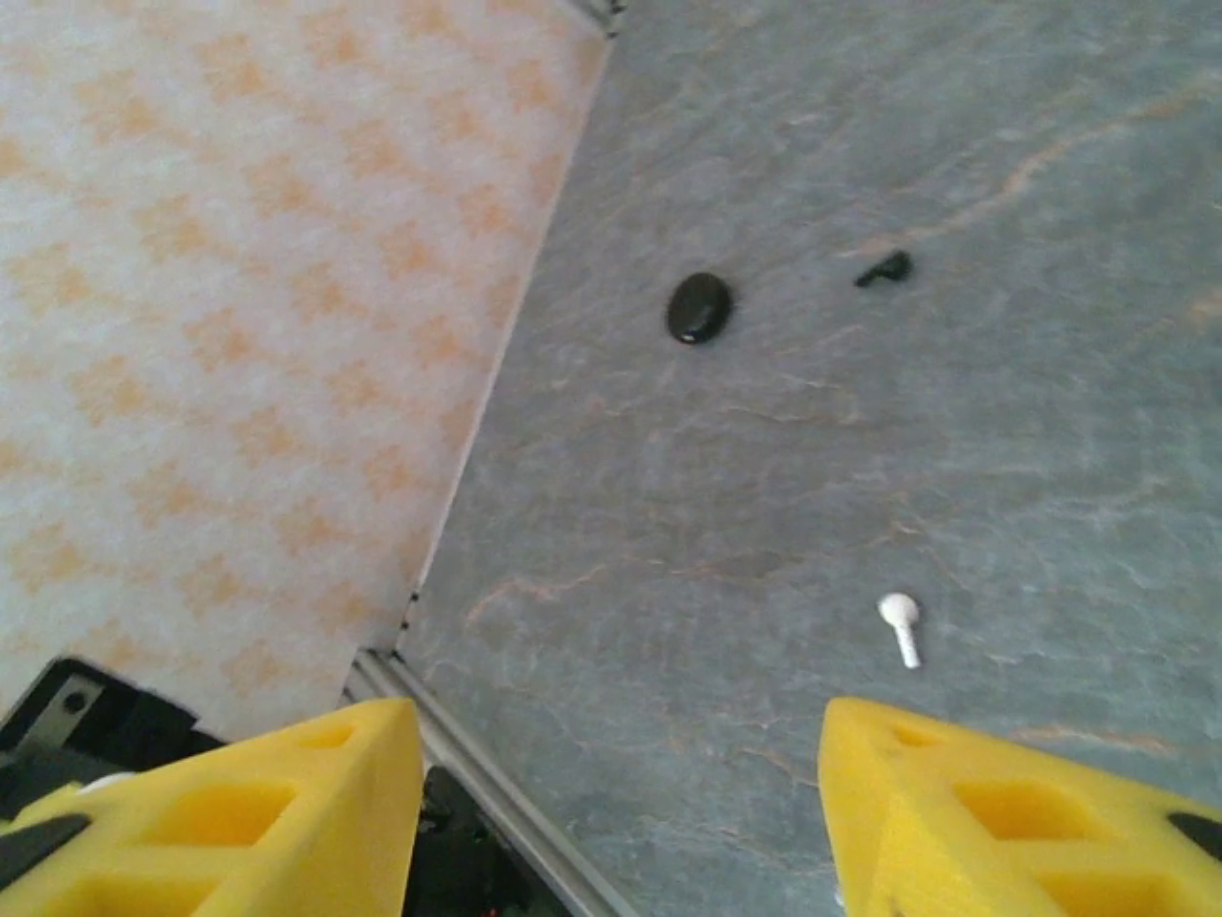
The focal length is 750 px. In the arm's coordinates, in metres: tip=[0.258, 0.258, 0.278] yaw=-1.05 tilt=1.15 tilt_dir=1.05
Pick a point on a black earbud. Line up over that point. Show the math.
Black earbud: pixel (883, 268)
Going straight down, the gripper lands at: (1198, 781)
Gap right in the image ≈ -0.068 m
Gap up in the image ≈ 0.253 m
Image right, in the arm's axes = (cos(yaw), sin(yaw)) = (cos(-1.05), sin(-1.05)) = (0.498, -0.867)
Image up, in the arm's axes = (-sin(yaw), cos(yaw)) = (0.867, 0.498)
Move = gap right * image right + gap up * image up = -0.068 * (0.498, -0.867) + 0.253 * (0.867, 0.498) = (0.185, 0.185) m
Goal = tip + move = (0.258, 0.258) + (0.185, 0.185) = (0.443, 0.443) m
Distance to move = sqrt(0.185^2 + 0.185^2) = 0.262 m
Lined up before moving (within 0.02 m)? 0.262 >= 0.02, so no
